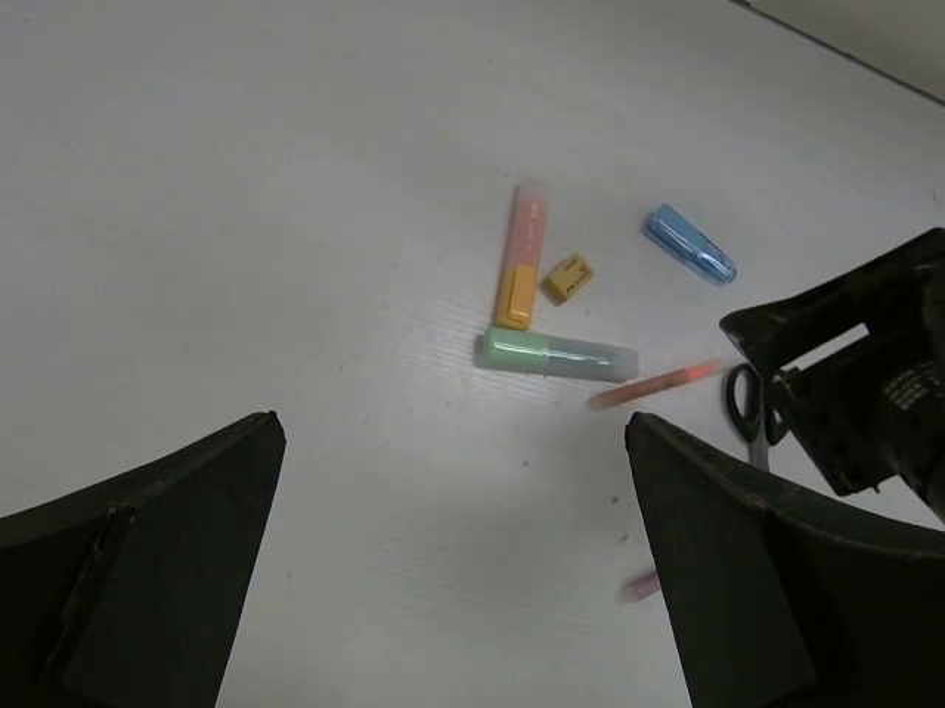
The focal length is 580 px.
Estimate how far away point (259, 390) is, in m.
0.351
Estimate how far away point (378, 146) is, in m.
0.409
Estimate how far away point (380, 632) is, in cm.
34.0
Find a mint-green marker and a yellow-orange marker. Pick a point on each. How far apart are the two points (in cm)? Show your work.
Mint-green marker: at (526, 353), depth ≈ 38.9 cm
Yellow-orange marker: at (529, 217), depth ≈ 41.9 cm
Difference in the image plane ≈ 9.9 cm
Depth difference = 41.9 − 38.9 = 3.0 cm
Straight-line distance = √(difference in the image plane² + depth difference²) = √(9.9² + 3.0²) = 10.3 cm
